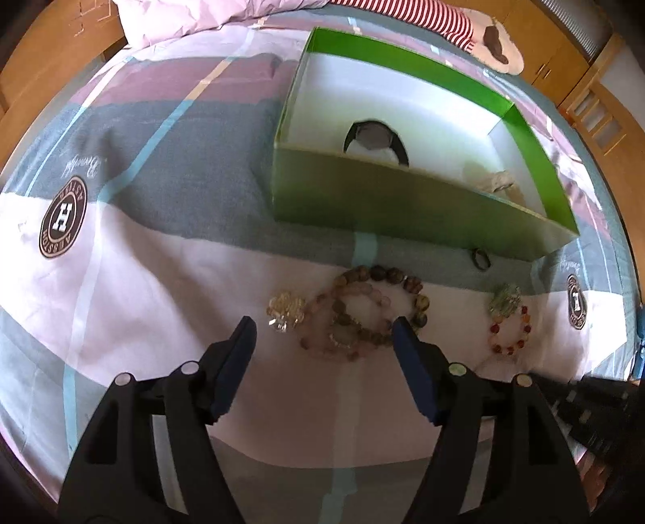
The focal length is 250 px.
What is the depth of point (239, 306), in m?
0.142
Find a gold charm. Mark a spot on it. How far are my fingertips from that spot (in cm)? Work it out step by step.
Where the fingertips would meet: pixel (322, 321), depth ~ 13.1 cm
Gold charm: pixel (285, 310), depth ~ 14.0 cm
Forward = object depth - fingertip depth = 14.0 - 13.1 = 0.9 cm
Right of the fingertips ~ -2.1 cm
Down from the fingertips ~ -0.4 cm
Distance = sqrt(forward**2 + right**2 + down**2) = sqrt(0.9**2 + (-2.1)**2 + (-0.4)**2) = 2.3 cm
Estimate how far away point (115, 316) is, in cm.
12.0
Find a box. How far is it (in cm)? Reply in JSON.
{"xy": [460, 132], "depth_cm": 25.8}
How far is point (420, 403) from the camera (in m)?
0.072
